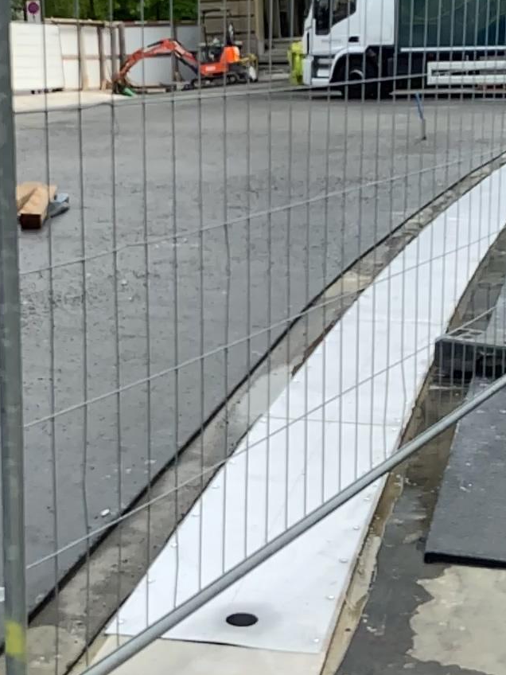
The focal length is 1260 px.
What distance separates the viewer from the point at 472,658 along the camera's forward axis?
10.1ft

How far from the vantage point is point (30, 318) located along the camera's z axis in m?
2.36

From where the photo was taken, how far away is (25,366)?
2346 millimetres

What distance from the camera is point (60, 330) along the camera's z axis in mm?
2474

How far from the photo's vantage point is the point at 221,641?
314cm

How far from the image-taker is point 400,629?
326cm

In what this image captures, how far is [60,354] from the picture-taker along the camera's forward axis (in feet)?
8.17

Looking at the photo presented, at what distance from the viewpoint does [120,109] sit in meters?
2.55
